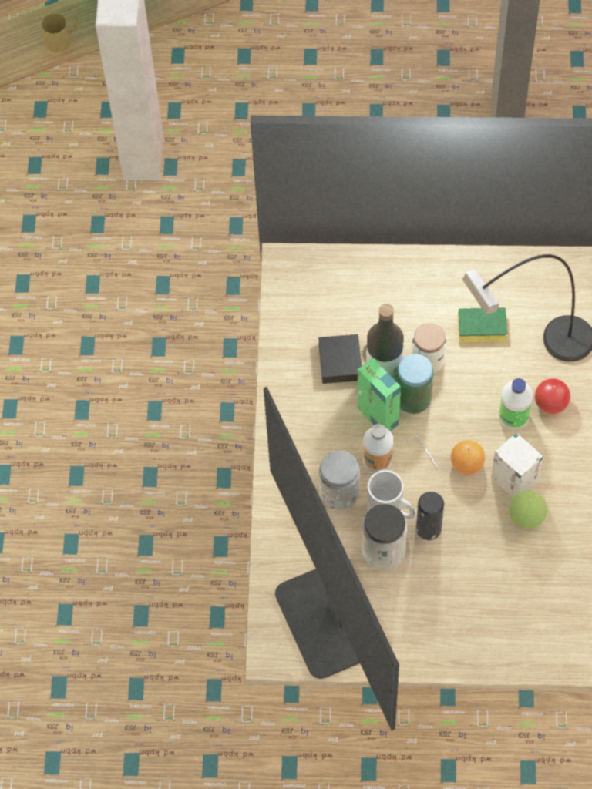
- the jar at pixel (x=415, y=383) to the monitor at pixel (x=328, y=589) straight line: 0.50 m
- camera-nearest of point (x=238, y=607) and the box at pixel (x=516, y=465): The box at pixel (x=516, y=465)
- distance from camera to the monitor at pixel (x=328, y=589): 3.95 m
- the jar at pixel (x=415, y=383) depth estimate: 4.19 m
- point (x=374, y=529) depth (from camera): 4.03 m
